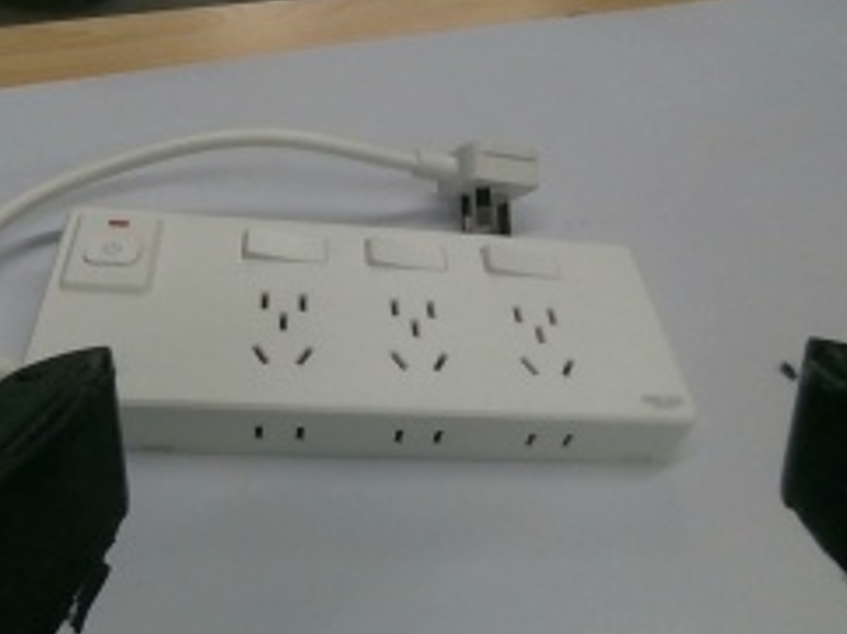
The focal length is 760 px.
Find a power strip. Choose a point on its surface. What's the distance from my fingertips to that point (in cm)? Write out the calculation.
Where the fingertips would meet: pixel (443, 376), depth ≈ 11.2 cm
Power strip: pixel (309, 341), depth ≈ 24.5 cm
Ahead = object depth - fingertip depth = 24.5 - 11.2 = 13.3 cm
Right of the fingertips ≈ -3.1 cm
Down from the fingertips ≈ -0.3 cm
Total distance = √(ahead² + right² + down²) = √(13.3² + (-3.1)² + (-0.3)²) = 13.7 cm
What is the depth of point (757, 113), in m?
0.449
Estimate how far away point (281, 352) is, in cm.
24.1
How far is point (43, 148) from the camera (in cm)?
32.9
